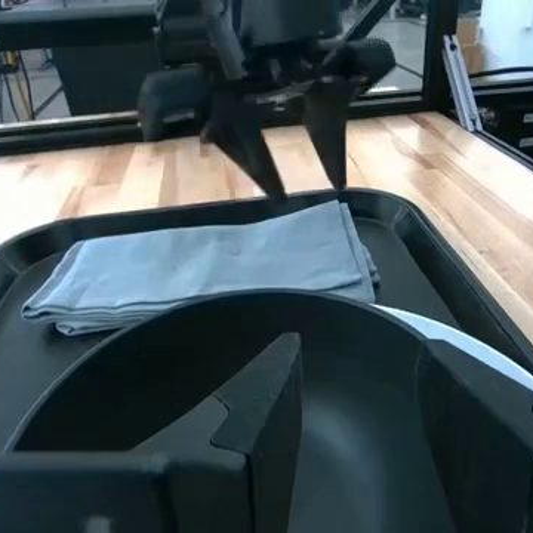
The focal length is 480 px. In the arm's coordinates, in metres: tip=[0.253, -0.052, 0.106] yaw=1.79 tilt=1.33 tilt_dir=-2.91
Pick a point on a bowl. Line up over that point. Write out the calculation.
Bowl: pixel (135, 387)
Going straight down, the gripper lands: below the picture
Error right in the picture ≈ -0.093 m
Error up in the picture ≈ 0.066 m
Picture right, in the arm's axes = (cos(yaw), sin(yaw)) = (cos(1.79), sin(1.79)) = (-0.217, 0.976)
Picture up, in the arm's axes = (-sin(yaw), cos(yaw)) = (-0.976, -0.217)
Move = error right · picture right + error up · picture up = -0.093 · (-0.217, 0.976) + 0.066 · (-0.976, -0.217) = (-0.044, -0.105) m
New position = tip + move = (0.253, -0.052) + (-0.044, -0.105) = (0.209, -0.157) m
Length of the move = √((-0.044)² + (-0.105)²) = 0.114 m
Lined up to begin with (within 0.02 m)? 0.114 ≥ 0.02, so no
